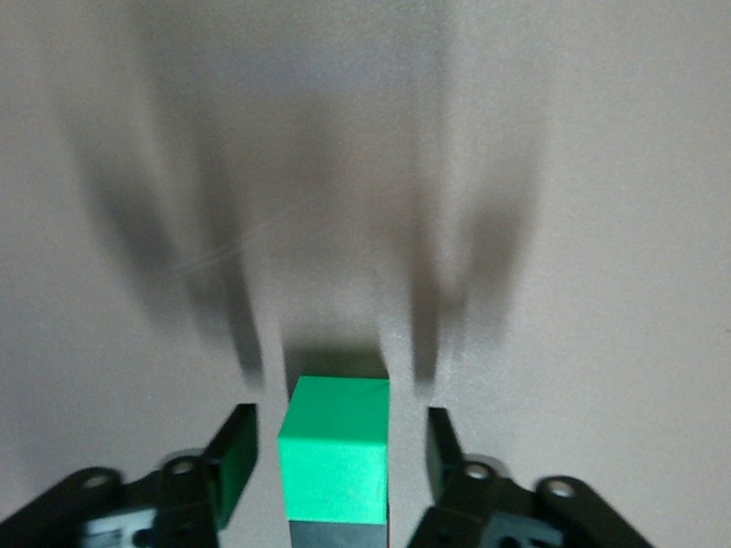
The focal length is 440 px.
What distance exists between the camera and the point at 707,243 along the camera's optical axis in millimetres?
137

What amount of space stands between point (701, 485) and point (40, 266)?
26.1 centimetres

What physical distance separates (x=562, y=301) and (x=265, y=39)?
0.404ft

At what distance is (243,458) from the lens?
0.460 ft

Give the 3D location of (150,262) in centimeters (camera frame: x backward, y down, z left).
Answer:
(-14.8, -0.6, 7.3)

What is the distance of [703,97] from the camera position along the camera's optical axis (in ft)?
0.39

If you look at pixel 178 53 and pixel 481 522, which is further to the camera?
pixel 178 53

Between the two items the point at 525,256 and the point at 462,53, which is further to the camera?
the point at 525,256

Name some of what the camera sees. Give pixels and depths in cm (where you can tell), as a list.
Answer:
- black cube [337, 534]
- green cube [334, 449]: 13.3 cm

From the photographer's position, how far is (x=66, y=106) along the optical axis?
12.9cm

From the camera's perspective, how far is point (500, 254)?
0.465 ft

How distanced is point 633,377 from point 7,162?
0.22 m

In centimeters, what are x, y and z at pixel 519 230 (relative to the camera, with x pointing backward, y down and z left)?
(-13.8, -1.5, -4.7)

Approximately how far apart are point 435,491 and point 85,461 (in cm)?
15.6

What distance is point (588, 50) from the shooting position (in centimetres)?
11.8

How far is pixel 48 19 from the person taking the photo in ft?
0.39

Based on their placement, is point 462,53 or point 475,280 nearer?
point 462,53

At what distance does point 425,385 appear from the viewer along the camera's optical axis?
0.17m
